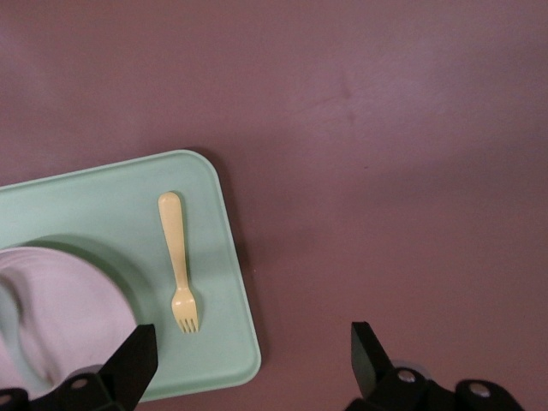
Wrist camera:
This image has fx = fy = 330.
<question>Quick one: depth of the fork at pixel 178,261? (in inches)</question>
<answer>Somewhere near 13.5 in.</answer>
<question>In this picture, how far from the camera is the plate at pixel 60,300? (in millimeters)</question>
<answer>Around 355 mm.</answer>
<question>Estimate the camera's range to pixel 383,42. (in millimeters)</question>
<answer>It's roughly 301 mm from the lens.</answer>
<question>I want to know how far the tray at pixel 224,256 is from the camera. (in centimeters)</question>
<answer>Around 34.5 cm.</answer>
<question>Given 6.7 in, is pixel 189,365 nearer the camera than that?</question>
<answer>no</answer>
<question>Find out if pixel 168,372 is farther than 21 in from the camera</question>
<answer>no</answer>
